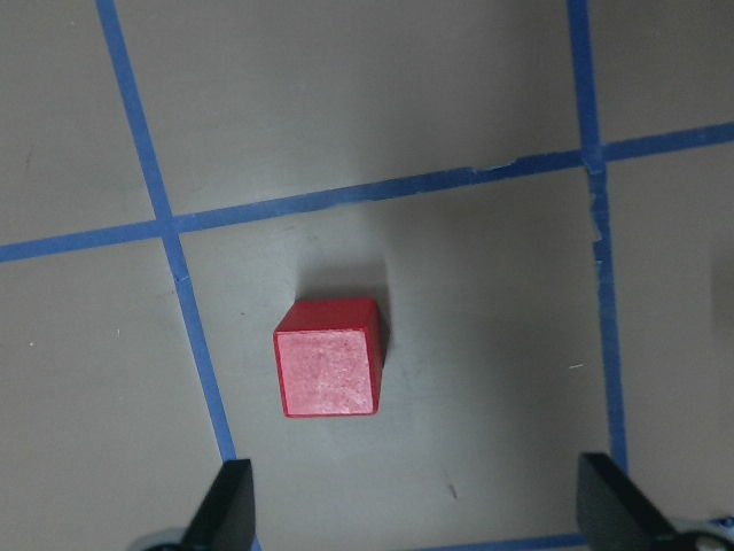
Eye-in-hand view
> From this vantage point, how far off is point (388, 356), in m?
0.315 metres
> Depth estimate for point (689, 220), please. Use m.
0.283 metres
> What's the length of the vector from point (689, 220) to point (468, 168), in m?
0.121 metres
> Tell me the distance between the camera and point (298, 318). Use m.
0.282 metres
> In this picture, how far from the camera is point (468, 168), in m?
0.283 metres
> How far off is point (476, 380) from whoever took this picture, in m?
0.315 metres
> What's the z-distance of point (375, 528) from the camera, in m?
0.347 metres
